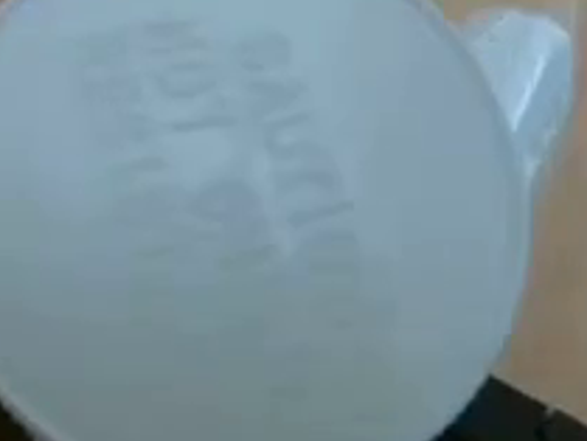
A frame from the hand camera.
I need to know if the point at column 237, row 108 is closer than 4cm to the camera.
no

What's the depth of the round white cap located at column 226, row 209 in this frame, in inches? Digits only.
2.7

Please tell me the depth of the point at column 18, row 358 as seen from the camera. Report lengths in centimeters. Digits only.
6.2

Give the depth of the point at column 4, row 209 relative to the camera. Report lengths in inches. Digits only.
2.5

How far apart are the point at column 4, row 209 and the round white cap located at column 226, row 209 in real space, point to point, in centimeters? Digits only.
1.6

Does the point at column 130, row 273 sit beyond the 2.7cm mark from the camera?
yes

